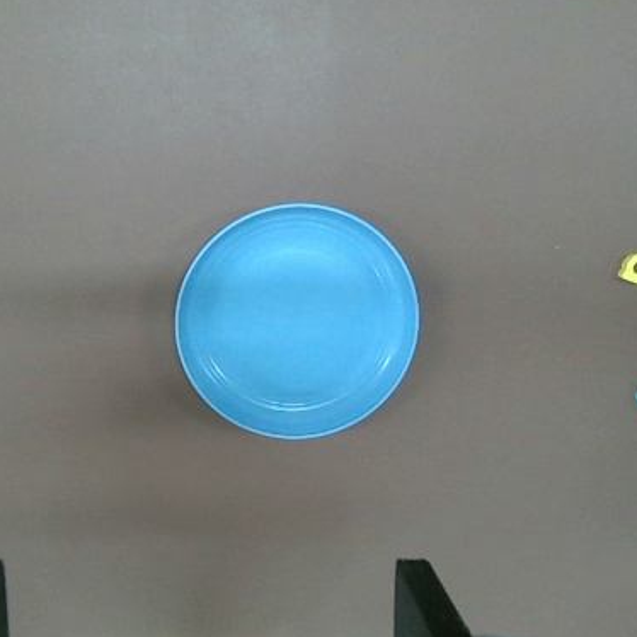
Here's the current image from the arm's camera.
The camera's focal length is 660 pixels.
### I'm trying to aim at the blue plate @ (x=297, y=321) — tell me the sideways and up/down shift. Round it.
Right: 0.05 m, then up: 0.03 m

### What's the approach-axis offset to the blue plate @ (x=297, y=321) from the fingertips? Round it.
About 0.39 m

